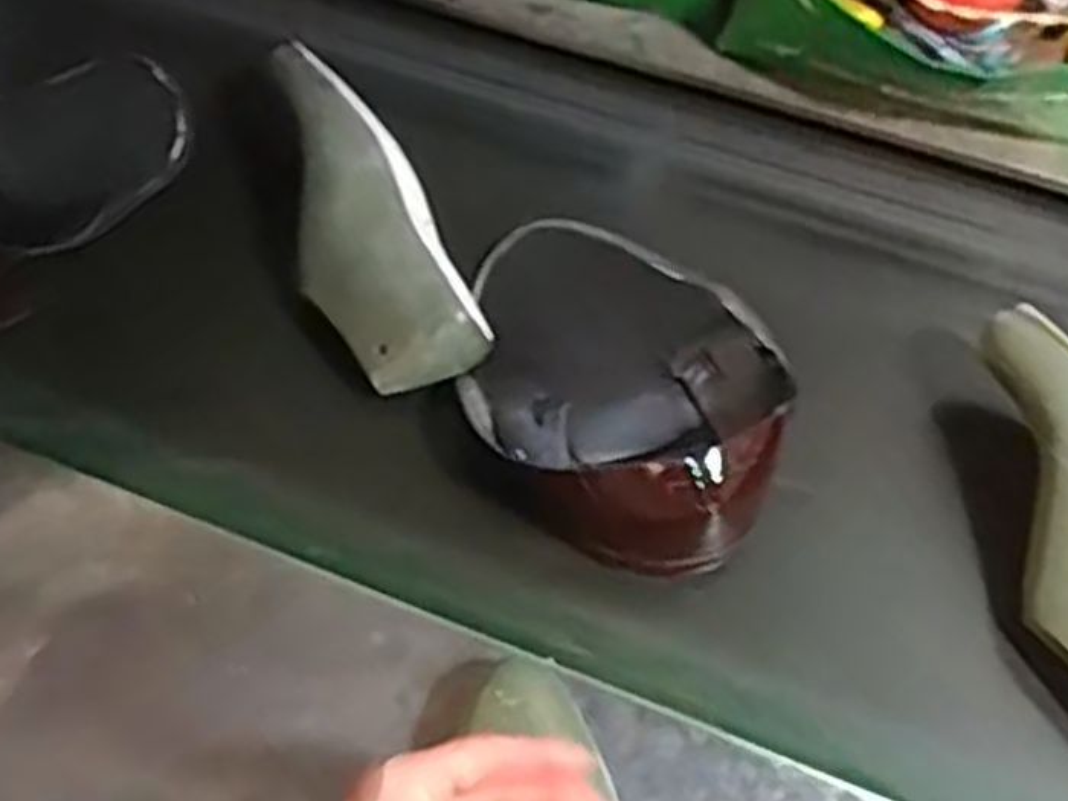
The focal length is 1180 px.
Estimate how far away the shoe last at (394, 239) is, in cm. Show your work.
Opposite edges: (273, 49), (430, 385)
Real size ≈ 26.1 cm
Size in pixels = √((430 − 273)² + (385 − 49)²) = 371 px
Depth = focal length × real size ÷ size in pixels = 1180 × 26.1 ÷ 371 = 83.0 cm
